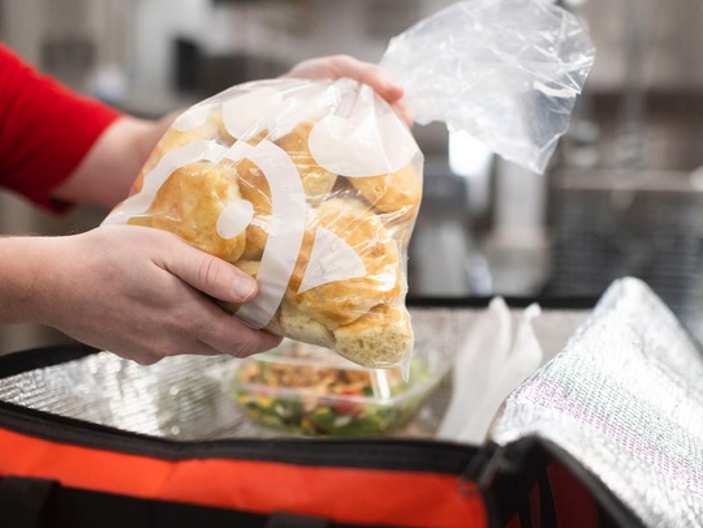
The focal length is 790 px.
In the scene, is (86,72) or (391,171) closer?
(391,171)

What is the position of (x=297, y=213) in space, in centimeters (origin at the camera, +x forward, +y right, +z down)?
(57, -4, -4)

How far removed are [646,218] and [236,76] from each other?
256cm

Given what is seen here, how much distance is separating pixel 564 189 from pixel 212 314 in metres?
1.99

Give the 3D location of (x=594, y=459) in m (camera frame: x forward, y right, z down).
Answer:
(0.43, 0.13, 0.11)

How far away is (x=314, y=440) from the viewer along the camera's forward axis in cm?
47

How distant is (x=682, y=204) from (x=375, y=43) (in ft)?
9.80

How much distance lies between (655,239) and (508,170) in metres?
2.79

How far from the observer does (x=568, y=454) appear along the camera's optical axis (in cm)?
42

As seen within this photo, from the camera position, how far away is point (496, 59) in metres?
0.77

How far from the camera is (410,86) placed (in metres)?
0.76

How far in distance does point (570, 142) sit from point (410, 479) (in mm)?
3663

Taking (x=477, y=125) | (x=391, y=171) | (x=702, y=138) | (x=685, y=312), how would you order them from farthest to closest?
(x=702, y=138) > (x=685, y=312) > (x=477, y=125) > (x=391, y=171)

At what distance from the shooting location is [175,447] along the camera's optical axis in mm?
516

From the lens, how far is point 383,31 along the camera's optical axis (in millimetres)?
4793

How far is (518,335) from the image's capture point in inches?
31.6

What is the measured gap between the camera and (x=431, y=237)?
3702 millimetres

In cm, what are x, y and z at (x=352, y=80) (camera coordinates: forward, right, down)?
(74, 0, -17)

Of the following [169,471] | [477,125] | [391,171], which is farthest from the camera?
[477,125]

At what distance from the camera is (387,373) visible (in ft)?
2.88

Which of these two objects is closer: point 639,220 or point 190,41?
point 639,220

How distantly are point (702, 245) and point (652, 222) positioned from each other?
363 millimetres

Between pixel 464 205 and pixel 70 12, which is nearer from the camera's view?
pixel 70 12
